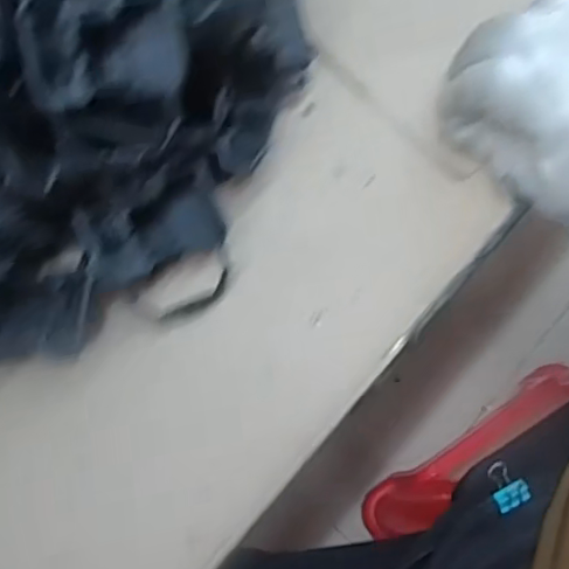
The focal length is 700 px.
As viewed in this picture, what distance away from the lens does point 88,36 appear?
1.057 feet

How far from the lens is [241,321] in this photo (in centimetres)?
37.7

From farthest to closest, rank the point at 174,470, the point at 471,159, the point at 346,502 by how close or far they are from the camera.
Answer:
the point at 346,502, the point at 471,159, the point at 174,470

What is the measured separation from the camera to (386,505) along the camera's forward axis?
98.8 cm

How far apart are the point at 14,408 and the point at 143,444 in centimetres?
6.8

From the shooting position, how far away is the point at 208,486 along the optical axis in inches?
13.70

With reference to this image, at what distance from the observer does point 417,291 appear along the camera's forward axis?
1.241ft

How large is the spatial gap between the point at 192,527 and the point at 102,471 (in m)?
0.05

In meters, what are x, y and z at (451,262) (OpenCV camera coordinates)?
(0.090, -0.011, 0.382)

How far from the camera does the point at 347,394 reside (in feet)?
1.20

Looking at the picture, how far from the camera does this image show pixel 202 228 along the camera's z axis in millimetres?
383

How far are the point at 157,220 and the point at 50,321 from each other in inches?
3.03

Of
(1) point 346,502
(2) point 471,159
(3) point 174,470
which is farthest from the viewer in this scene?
(1) point 346,502

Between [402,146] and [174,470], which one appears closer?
[174,470]

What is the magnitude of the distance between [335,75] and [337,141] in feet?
0.14

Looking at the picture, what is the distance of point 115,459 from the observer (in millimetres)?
349

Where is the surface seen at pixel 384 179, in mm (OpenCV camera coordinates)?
(56, -58, 399)

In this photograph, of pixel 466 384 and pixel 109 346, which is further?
pixel 466 384

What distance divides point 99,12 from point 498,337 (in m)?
0.89

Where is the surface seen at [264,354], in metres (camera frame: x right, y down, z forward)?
(-0.011, 0.038, 0.373)

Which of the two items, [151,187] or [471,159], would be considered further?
[471,159]

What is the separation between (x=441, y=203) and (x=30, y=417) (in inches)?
9.67

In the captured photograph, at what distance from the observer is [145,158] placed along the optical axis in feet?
1.07
